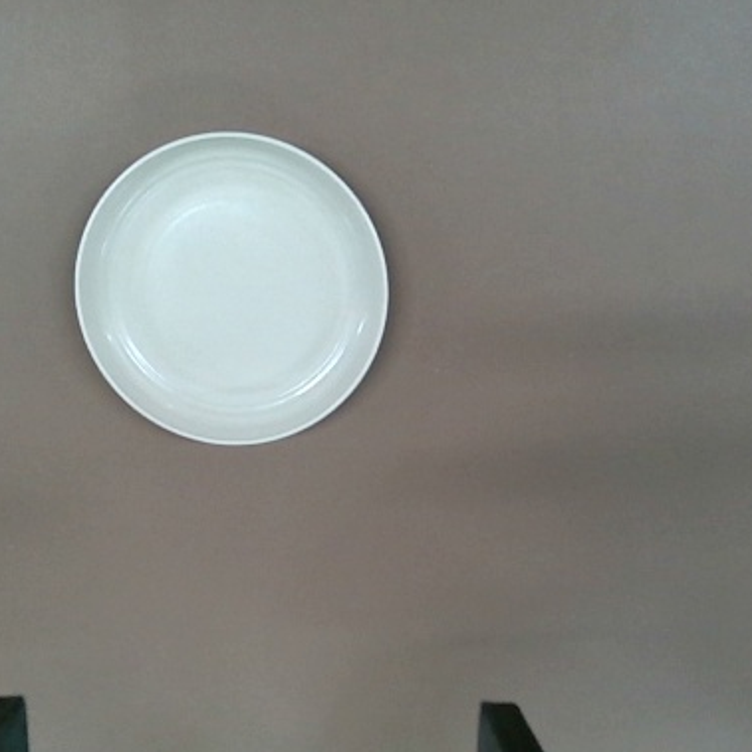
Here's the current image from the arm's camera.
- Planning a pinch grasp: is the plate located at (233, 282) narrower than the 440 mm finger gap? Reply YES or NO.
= YES.
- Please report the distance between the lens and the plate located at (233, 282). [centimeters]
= 50.4
